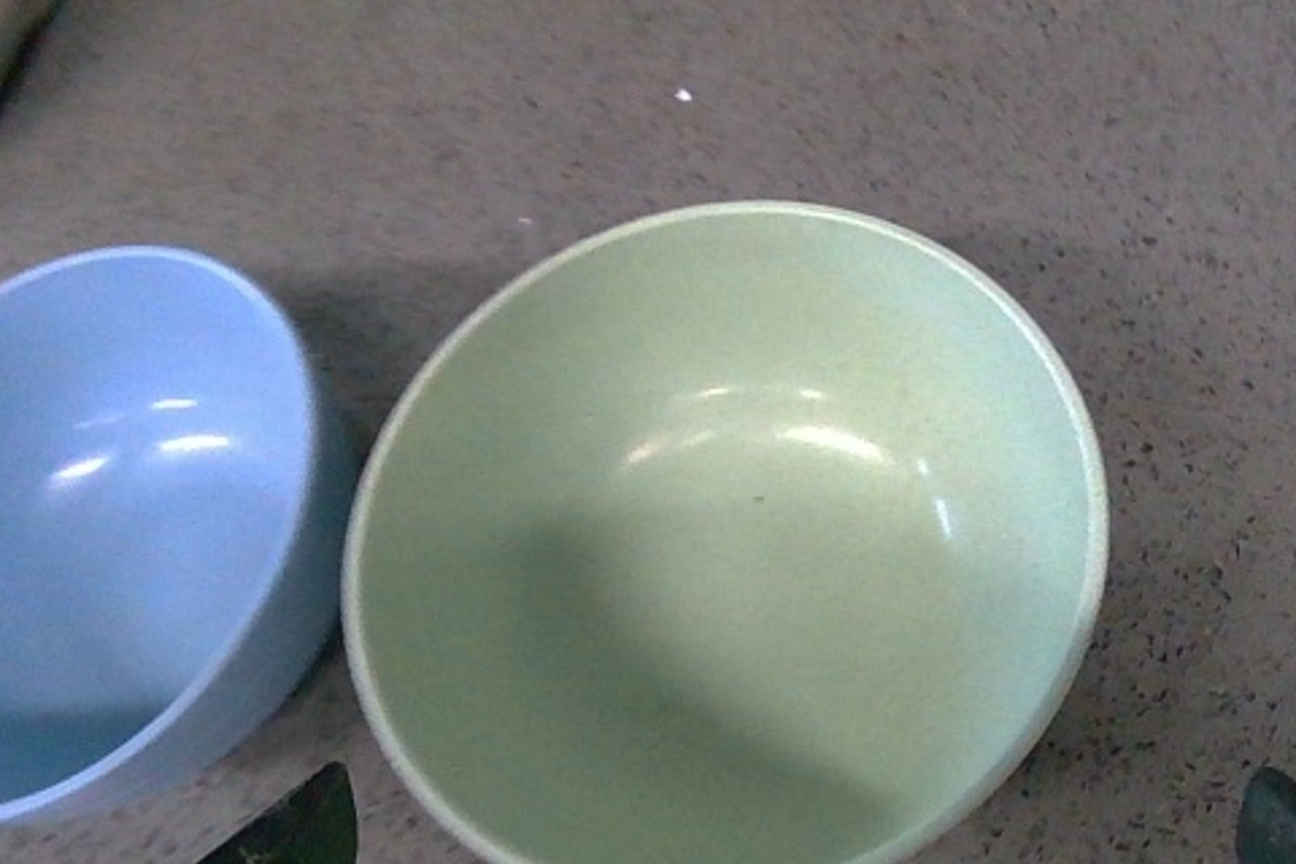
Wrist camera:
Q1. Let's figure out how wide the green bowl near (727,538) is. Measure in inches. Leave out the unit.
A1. 5.1

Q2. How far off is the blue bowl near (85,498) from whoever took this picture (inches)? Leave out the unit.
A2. 10.9

